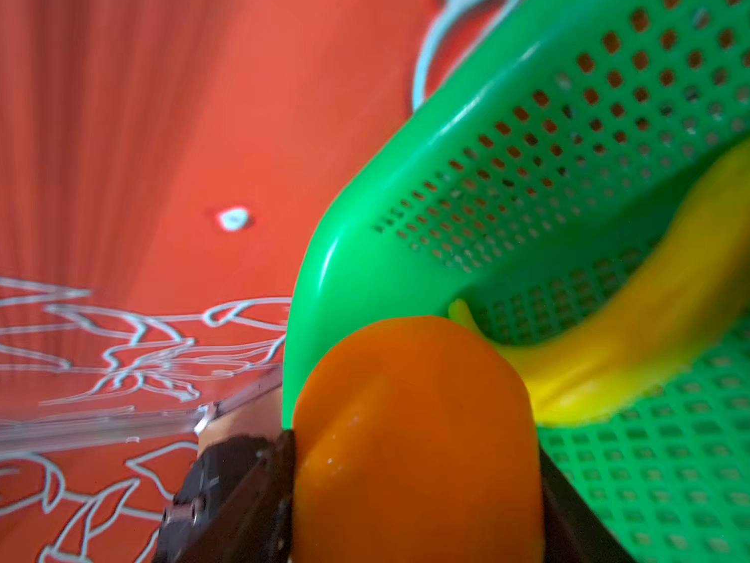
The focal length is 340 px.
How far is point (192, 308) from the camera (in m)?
0.271
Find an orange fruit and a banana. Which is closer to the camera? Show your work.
Orange fruit: at (417, 446), depth ≈ 7.6 cm
Banana: at (721, 254), depth ≈ 10.6 cm
Compare the depths: 7.6 < 10.6
Answer: orange fruit
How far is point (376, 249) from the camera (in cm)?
17.8
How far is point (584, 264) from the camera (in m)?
0.162
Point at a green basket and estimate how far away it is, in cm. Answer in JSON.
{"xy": [513, 202], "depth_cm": 15.0}
